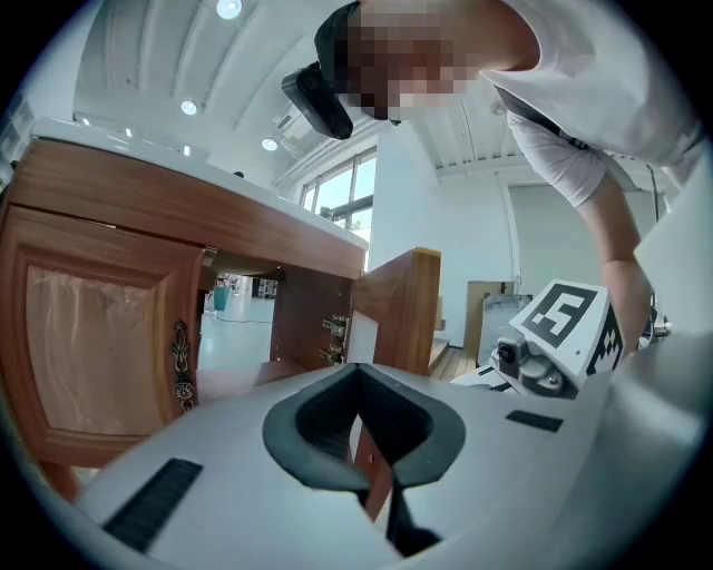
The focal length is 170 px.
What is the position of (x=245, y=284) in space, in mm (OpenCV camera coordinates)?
(-4186, 80, 5669)

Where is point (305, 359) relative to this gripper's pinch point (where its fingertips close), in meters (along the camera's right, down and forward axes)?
(-0.162, 0.180, 0.362)

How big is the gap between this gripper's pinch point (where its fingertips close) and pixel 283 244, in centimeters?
21.7

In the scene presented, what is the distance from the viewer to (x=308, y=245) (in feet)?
0.938

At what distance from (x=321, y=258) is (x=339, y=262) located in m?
0.049

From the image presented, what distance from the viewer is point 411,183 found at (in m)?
3.208

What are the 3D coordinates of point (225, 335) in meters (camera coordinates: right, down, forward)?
(-1.002, 0.410, 1.062)

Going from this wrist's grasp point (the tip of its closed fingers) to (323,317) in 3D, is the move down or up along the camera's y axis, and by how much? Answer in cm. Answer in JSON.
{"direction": "down", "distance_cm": 4.2}

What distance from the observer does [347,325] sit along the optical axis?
14.88 inches

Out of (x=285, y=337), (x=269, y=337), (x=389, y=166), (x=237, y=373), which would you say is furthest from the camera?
(x=389, y=166)

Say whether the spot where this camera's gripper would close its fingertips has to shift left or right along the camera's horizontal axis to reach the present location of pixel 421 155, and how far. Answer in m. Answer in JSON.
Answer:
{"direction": "right", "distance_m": 1.030}

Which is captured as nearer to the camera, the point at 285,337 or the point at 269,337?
the point at 285,337

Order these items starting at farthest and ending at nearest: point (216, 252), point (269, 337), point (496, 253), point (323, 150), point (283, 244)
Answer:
point (323, 150)
point (496, 253)
point (269, 337)
point (283, 244)
point (216, 252)

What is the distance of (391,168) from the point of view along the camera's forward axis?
11.704 ft

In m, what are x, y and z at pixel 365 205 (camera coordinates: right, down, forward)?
(0.259, -2.106, 4.332)

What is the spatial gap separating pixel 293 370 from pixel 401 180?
4.059 meters

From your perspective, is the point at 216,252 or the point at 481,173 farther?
the point at 481,173

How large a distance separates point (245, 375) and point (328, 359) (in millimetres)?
235

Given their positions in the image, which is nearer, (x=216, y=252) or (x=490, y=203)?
(x=216, y=252)

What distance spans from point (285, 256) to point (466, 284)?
2.886 meters

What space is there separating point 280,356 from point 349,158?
6.586 m

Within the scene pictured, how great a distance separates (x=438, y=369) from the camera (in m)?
1.423

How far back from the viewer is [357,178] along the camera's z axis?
481.5 centimetres

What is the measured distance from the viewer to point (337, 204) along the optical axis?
519.7 centimetres

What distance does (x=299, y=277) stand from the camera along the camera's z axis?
549mm

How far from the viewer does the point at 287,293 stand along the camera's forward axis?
23.29 inches

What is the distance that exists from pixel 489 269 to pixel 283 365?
293.5cm
